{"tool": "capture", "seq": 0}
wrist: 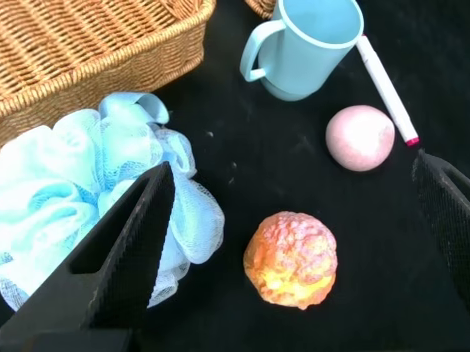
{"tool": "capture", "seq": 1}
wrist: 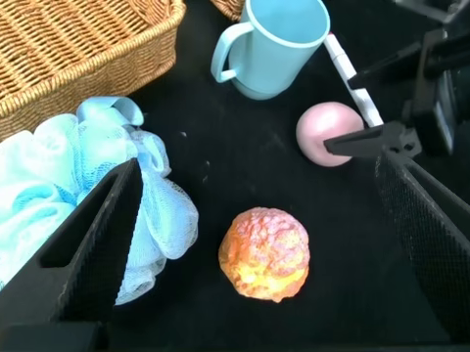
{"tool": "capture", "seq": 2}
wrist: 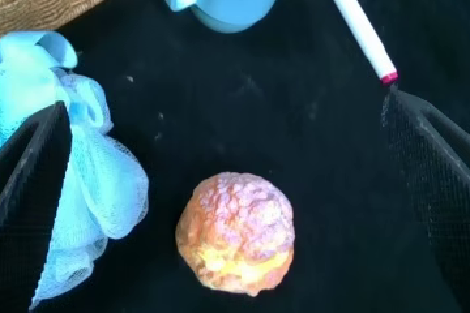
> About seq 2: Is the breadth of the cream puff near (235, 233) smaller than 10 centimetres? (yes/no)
Yes
